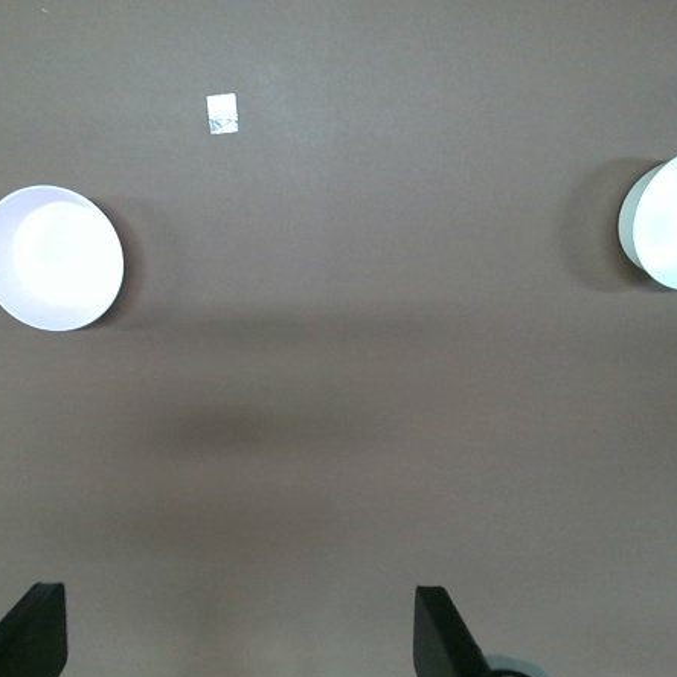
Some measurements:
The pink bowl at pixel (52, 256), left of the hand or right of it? Left
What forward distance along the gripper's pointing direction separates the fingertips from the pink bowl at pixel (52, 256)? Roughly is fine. 37 cm
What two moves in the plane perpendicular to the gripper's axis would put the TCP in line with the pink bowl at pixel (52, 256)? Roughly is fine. 19 cm to the left / 13 cm up
